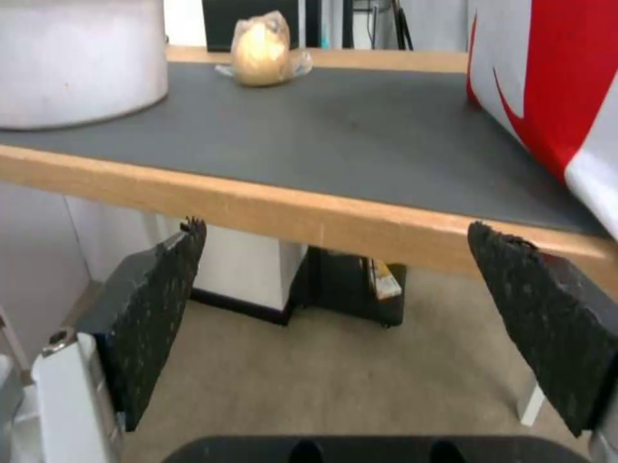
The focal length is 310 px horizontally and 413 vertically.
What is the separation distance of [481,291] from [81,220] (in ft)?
5.65

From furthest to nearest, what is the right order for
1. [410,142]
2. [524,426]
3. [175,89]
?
[524,426] → [175,89] → [410,142]

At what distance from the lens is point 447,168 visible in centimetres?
25.4

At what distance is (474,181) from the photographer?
0.24 meters

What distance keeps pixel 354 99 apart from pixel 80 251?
57.56 inches

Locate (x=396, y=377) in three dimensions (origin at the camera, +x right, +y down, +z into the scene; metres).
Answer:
(0.293, 0.365, 1.056)

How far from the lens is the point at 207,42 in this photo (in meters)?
0.77

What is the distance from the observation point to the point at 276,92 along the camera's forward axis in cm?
45.0

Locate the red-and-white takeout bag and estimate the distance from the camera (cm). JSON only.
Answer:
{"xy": [553, 84], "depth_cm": 17.6}

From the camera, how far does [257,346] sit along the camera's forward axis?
116.3 cm

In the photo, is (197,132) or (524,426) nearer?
(197,132)

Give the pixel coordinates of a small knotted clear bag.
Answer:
(261,47)

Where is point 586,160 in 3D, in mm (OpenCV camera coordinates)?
(146, -29, 162)

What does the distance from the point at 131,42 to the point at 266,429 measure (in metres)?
0.86

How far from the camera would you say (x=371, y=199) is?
0.728ft

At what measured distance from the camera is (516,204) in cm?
21.0

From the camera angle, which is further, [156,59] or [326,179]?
[156,59]

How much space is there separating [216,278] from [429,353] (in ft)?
2.79

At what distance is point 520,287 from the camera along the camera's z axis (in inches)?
3.63
